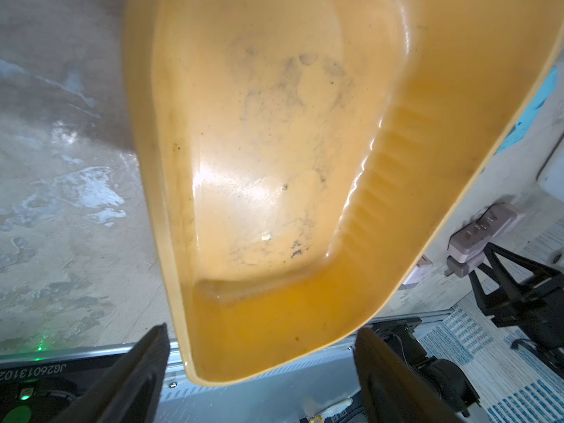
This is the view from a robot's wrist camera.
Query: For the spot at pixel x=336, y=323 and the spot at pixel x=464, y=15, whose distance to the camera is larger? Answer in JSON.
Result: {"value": "spot at pixel x=336, y=323"}
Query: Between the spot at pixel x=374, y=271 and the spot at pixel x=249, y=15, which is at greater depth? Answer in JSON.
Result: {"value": "spot at pixel x=374, y=271"}
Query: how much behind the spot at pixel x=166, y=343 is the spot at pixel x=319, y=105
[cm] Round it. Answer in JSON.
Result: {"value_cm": 5}
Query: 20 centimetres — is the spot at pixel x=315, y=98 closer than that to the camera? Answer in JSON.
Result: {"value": true}
